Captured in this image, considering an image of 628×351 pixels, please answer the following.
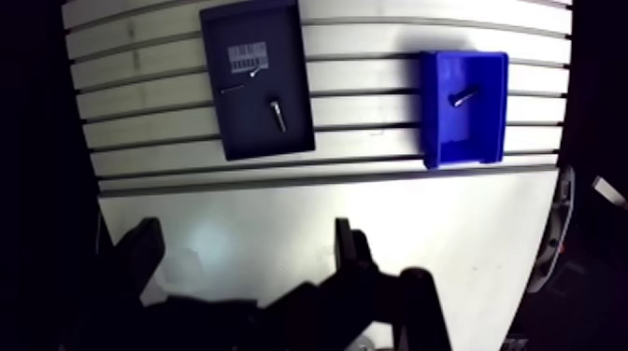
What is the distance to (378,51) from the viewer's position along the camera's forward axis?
1.480ft

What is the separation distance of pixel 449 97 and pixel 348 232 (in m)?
0.40

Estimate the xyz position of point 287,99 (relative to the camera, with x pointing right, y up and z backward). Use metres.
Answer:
(-0.031, 0.116, -0.474)

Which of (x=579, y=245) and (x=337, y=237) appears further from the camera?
(x=579, y=245)

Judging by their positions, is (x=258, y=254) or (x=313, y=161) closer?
(x=313, y=161)

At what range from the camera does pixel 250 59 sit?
449 millimetres

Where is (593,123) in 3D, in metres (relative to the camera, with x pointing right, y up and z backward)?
(1.517, 0.330, -1.451)

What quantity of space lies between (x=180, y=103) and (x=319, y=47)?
0.21 m

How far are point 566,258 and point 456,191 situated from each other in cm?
200.1

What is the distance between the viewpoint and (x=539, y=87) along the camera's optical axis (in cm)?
46.7

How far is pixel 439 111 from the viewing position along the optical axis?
41.4cm

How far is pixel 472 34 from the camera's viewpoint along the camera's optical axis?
436 millimetres

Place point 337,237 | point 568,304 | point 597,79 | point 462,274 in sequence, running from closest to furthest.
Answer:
point 337,237 → point 462,274 → point 597,79 → point 568,304

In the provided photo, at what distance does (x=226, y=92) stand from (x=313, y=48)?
132mm

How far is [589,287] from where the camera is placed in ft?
6.47

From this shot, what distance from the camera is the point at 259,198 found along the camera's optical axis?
20.97 inches

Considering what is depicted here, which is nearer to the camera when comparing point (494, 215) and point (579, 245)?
point (494, 215)

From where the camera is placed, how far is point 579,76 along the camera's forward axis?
1.34m

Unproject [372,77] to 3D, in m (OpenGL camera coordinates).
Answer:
(0.084, 0.146, -0.468)

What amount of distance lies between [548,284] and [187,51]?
8.044ft

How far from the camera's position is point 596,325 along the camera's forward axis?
216.6 cm

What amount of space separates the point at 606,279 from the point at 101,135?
3.05 metres

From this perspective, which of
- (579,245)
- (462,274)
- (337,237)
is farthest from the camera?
(579,245)
